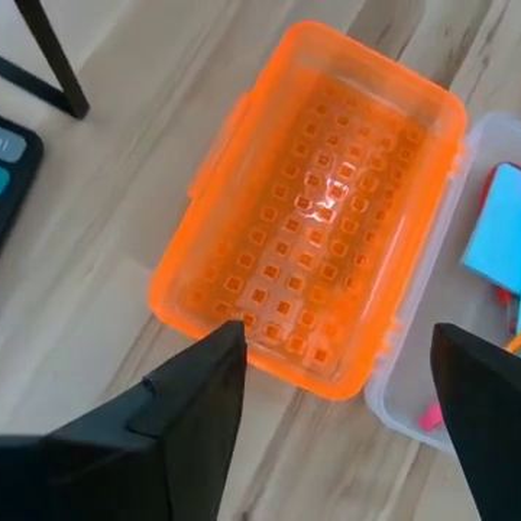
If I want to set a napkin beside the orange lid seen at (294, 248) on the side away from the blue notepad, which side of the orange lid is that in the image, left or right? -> left
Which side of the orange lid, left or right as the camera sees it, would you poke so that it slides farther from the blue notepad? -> right
